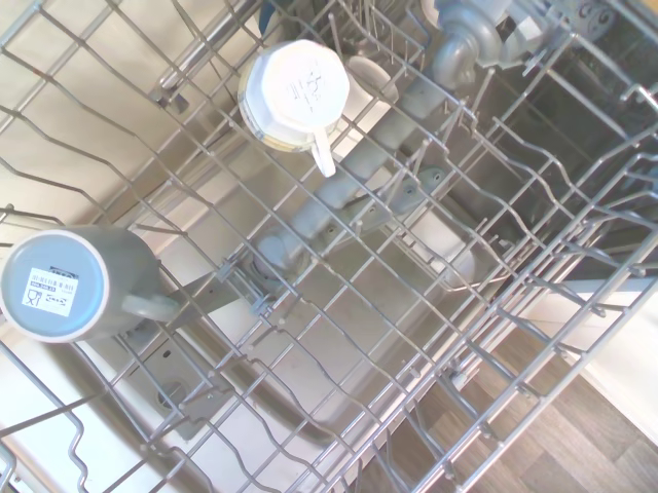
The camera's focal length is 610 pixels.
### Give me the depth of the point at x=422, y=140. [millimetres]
~496 mm

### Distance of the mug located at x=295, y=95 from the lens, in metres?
~0.415 m

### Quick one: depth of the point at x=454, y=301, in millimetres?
~806 mm

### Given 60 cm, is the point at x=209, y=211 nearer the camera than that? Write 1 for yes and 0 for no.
0

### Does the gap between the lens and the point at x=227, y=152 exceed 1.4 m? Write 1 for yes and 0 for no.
0

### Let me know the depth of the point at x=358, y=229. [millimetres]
~495 mm

